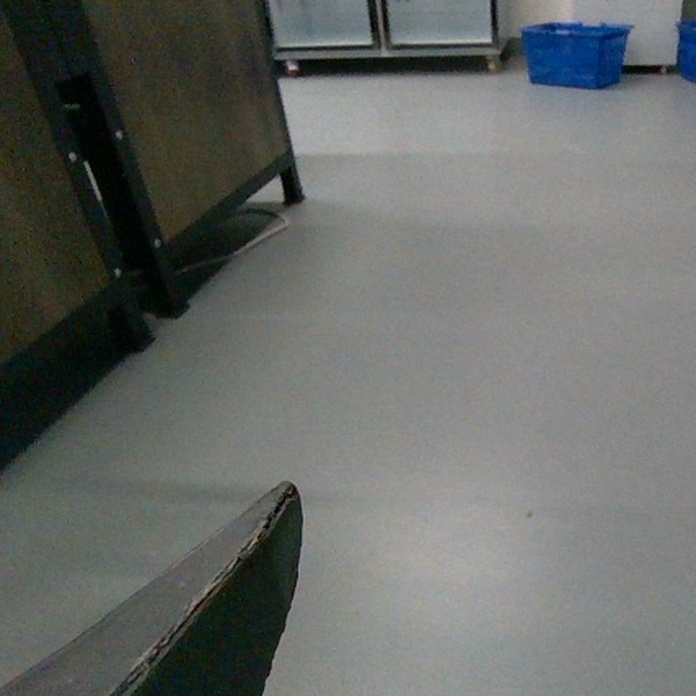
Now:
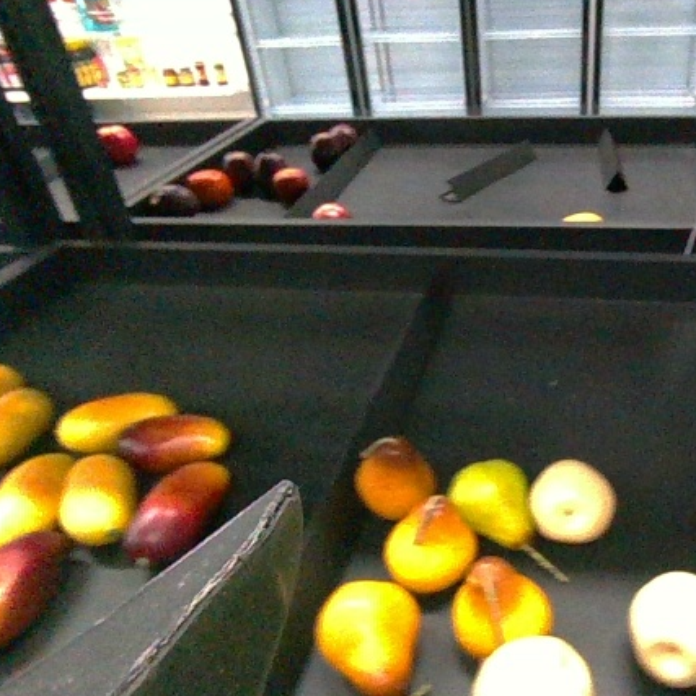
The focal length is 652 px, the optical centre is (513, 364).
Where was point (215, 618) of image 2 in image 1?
on the gripper
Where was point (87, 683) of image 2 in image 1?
on the gripper
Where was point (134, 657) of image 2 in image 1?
on the gripper
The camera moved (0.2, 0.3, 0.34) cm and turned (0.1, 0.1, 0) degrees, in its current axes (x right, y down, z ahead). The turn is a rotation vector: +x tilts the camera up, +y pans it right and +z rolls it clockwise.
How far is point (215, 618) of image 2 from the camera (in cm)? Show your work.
Match in image 1: it moves with the camera, so can't triangulate
Depth ~ 7.5 cm
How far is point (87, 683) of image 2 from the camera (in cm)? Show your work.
Match in image 1: it moves with the camera, so can't triangulate
Depth ~ 6.1 cm
